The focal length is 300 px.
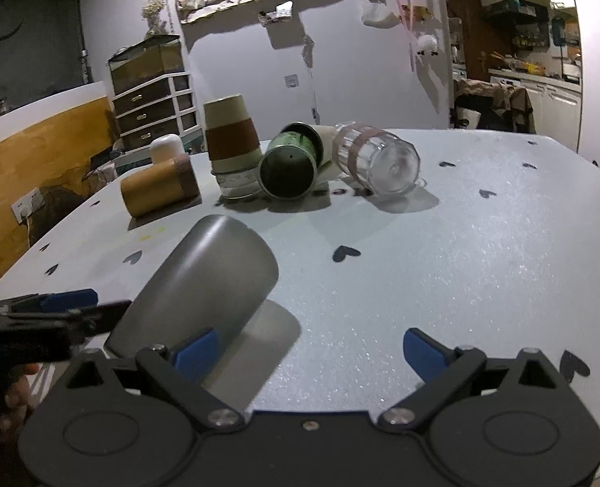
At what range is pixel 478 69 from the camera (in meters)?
2.497

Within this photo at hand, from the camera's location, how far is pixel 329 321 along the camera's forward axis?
0.205 metres

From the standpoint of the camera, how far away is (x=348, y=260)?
0.260m

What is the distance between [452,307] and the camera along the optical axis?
19.1cm

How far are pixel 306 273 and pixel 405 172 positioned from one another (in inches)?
7.10

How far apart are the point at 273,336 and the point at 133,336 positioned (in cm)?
9.9

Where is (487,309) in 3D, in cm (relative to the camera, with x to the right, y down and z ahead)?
(13.5, 4.6, 18.1)

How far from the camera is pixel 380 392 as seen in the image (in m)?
0.150

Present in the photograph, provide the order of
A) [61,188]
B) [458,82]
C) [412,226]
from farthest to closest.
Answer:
[458,82] > [61,188] > [412,226]

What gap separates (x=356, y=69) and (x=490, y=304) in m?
1.191

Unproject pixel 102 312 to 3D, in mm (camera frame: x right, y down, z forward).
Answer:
(-122, 41, 152)

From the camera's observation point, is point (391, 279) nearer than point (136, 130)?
Yes

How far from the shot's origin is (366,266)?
24.9 cm

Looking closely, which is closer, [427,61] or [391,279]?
[391,279]

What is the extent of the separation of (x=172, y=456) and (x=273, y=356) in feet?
0.496

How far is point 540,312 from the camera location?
16.4cm

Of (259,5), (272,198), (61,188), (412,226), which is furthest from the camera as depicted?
(259,5)

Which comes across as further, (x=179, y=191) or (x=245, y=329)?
(x=179, y=191)

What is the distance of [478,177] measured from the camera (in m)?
0.370

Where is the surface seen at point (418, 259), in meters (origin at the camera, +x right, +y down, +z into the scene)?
(0.101, 0.013, 0.244)

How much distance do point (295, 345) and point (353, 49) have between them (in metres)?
1.235

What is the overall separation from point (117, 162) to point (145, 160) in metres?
0.190

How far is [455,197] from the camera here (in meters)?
0.327
